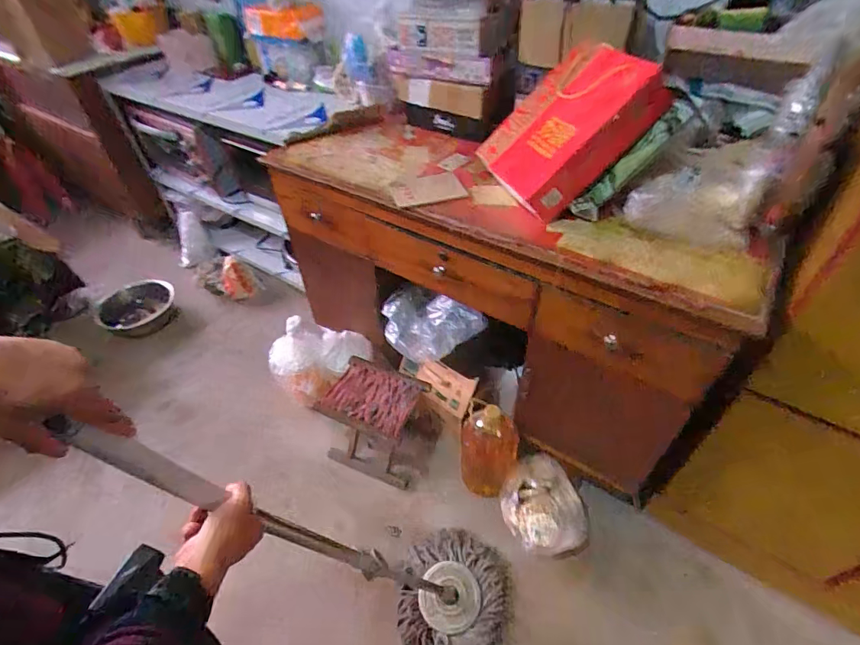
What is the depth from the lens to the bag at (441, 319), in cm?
128.7
